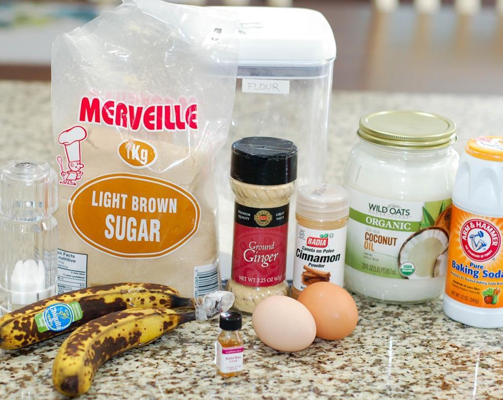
true length of the coconut oil jar ... 17.3 cm
the white lid on flour container at x=283, y=35–the ripe banana with brown spots at x=108, y=343 distance ... 32.4 cm
the ground ginger spice bottle at x=260, y=218 long side ... 15.3 cm
